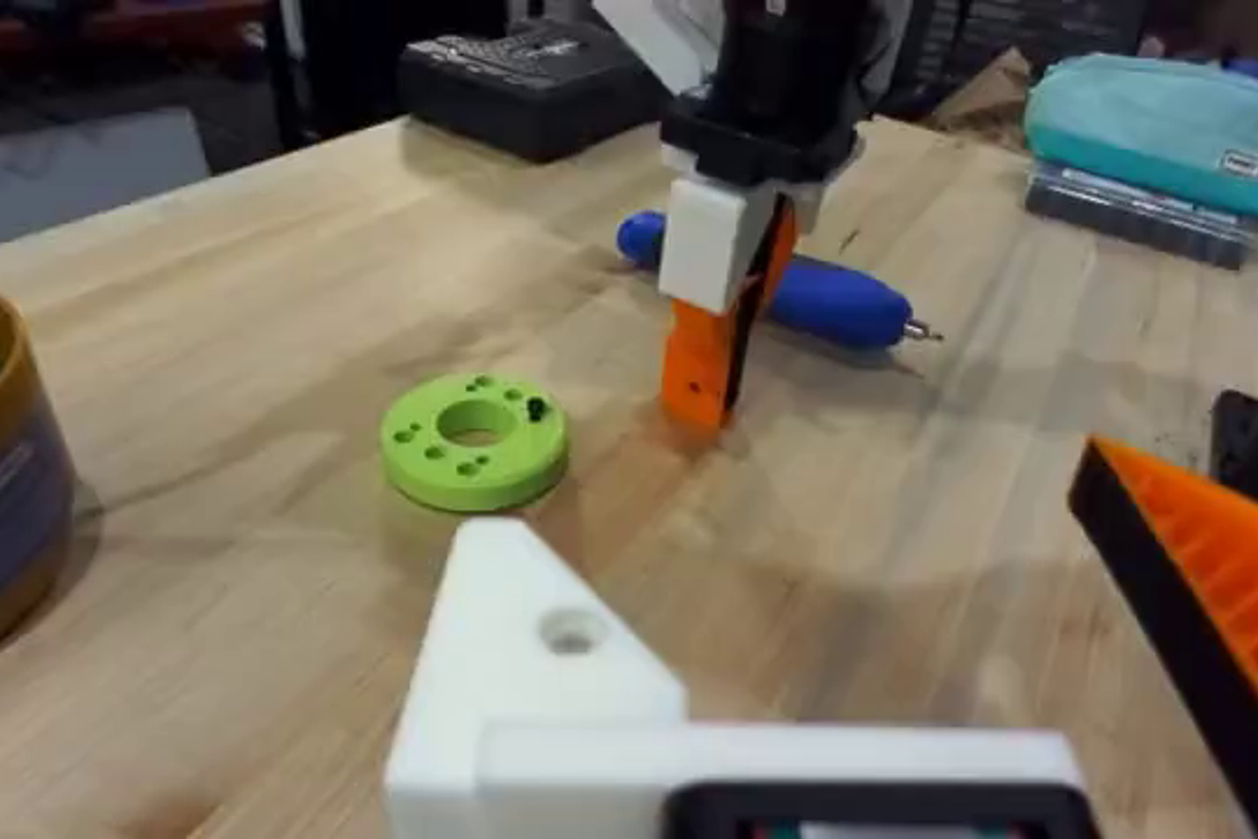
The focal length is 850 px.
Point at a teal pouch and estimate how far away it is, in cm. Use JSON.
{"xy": [1184, 129], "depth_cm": 73.0}
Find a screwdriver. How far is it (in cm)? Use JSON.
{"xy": [837, 304], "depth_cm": 52.1}
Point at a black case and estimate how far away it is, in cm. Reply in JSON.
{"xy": [546, 89], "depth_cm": 69.6}
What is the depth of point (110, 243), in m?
0.539
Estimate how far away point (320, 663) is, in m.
0.319
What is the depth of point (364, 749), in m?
0.295
